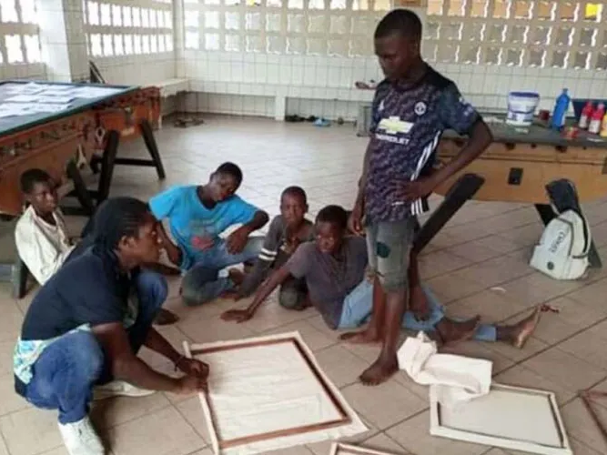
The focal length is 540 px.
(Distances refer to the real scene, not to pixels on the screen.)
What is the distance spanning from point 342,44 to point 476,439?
6138 mm

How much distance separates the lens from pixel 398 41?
1.65 m

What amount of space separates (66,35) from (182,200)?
2865 millimetres

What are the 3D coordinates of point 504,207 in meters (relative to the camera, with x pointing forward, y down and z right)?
(4.32, -0.16, 1.61)

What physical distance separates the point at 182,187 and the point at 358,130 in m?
4.73

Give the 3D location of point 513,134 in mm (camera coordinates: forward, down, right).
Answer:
(2883, -498, 1121)

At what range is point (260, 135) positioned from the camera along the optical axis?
6525 millimetres

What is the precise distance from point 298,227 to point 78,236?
4.80ft

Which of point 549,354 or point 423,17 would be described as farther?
point 423,17

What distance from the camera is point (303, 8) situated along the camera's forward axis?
699cm

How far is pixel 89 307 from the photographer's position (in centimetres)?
147

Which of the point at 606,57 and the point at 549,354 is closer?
the point at 549,354

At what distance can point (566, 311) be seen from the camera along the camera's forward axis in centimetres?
265

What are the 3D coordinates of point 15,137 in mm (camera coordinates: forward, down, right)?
(2336, -382, -1225)

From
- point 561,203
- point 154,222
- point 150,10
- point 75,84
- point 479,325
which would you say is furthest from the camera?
point 150,10

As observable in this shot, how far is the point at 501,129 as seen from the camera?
9.83ft

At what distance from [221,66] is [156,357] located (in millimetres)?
5812

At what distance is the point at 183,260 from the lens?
2.66 m

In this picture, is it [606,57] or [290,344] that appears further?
[606,57]

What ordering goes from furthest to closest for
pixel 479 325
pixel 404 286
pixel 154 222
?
pixel 479 325 > pixel 404 286 > pixel 154 222

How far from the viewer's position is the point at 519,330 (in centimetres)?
231

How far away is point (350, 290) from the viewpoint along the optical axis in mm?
2403

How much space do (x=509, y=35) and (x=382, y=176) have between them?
229 inches
